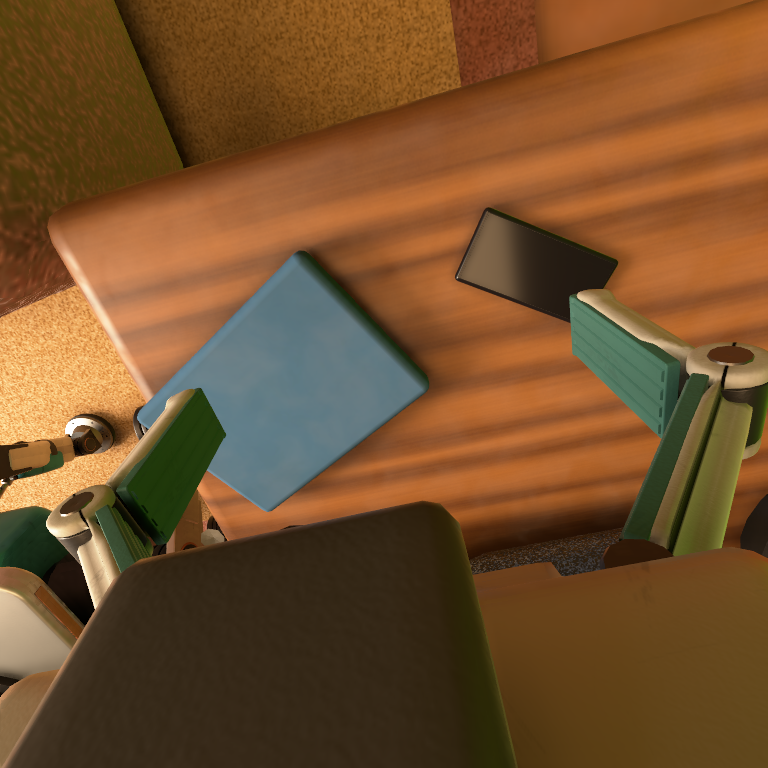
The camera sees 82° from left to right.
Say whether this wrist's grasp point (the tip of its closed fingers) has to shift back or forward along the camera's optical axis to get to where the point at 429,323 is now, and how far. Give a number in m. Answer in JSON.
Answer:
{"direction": "forward", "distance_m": 0.206}

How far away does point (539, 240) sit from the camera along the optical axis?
0.339m

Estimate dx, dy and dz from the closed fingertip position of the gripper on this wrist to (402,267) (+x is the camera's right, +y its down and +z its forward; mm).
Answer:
(15, -89, 183)

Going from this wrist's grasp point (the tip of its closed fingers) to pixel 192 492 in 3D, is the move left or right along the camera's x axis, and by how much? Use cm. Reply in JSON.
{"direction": "left", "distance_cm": 6.8}

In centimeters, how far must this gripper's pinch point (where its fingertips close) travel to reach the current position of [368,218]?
20.5

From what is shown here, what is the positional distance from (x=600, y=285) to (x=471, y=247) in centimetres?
11.3

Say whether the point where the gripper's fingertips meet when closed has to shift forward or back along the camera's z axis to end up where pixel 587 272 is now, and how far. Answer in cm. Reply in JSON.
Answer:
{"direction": "forward", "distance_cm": 17.9}

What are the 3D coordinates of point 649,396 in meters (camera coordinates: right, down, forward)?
(0.073, 0.003, 0.120)

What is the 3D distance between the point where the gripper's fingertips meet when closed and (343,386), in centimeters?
20.7

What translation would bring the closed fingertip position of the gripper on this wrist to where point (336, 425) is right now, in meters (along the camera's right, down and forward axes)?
(-0.043, 0.043, 0.222)

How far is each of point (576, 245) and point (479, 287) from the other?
80 millimetres

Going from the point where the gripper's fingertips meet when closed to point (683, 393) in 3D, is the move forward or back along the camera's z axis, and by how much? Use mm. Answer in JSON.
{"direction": "back", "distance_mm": 75}

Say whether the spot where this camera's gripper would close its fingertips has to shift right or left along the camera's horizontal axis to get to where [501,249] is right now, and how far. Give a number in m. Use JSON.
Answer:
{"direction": "right", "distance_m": 0.092}

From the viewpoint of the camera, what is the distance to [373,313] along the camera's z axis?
1.225 ft

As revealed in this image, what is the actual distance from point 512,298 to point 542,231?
55 mm

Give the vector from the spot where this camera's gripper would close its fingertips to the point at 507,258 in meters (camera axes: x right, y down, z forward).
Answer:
(0.097, -0.093, 0.173)

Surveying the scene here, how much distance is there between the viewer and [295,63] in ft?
2.165

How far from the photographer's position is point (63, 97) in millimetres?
434

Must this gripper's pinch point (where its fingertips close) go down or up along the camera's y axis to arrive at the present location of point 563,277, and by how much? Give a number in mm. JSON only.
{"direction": "up", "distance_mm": 80}

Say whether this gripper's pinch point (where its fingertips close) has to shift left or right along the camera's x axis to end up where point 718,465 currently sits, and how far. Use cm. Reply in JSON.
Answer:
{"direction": "right", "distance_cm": 6.6}
